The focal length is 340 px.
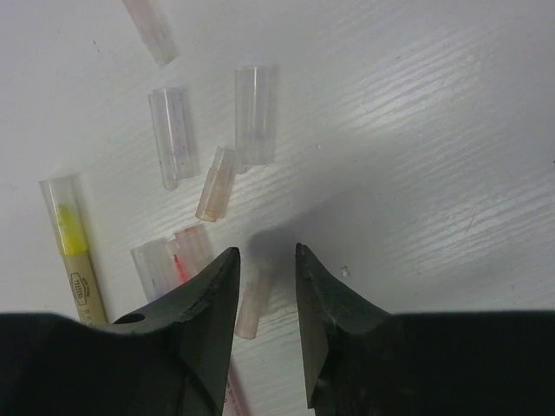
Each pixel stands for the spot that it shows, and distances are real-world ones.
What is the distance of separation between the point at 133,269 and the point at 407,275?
5.11 inches

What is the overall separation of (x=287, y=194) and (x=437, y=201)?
0.06m

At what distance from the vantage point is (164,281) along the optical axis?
0.551 feet

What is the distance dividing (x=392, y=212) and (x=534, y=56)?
7.5 centimetres

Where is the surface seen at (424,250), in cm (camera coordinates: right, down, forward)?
(6.1, 1.7, 14.2)

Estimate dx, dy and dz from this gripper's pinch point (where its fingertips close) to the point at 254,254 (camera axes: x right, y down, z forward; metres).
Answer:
(-0.006, 0.001, 0.008)

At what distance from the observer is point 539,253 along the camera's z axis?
0.13 meters

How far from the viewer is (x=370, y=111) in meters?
0.14

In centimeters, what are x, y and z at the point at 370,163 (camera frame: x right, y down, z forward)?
(3.8, -1.9, 14.0)

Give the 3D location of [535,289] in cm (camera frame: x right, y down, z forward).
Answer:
(10.3, 3.2, 13.6)

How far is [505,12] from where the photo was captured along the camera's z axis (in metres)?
0.12

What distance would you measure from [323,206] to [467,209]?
0.06 meters

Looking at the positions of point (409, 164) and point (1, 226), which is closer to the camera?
point (409, 164)

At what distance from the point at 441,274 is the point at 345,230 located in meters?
0.04

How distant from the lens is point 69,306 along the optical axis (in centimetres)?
18.3

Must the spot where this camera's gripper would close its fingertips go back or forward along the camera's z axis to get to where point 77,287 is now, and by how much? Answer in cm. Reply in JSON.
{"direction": "forward", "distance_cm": 2.1}

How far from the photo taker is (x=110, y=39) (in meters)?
0.15

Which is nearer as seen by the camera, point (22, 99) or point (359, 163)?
point (359, 163)

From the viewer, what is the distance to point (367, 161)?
0.461 ft

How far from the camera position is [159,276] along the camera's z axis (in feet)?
0.55

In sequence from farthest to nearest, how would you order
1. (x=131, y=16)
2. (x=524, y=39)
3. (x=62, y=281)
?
(x=62, y=281)
(x=131, y=16)
(x=524, y=39)

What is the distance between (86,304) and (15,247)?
0.06 m

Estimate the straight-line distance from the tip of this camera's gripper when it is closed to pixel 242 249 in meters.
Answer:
0.01

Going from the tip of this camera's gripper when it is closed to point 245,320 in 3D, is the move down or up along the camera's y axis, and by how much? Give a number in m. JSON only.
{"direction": "down", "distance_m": 0.033}

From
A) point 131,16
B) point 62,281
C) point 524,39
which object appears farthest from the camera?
point 62,281

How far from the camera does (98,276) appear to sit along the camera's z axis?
0.18 metres

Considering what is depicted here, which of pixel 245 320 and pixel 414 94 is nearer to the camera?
pixel 414 94
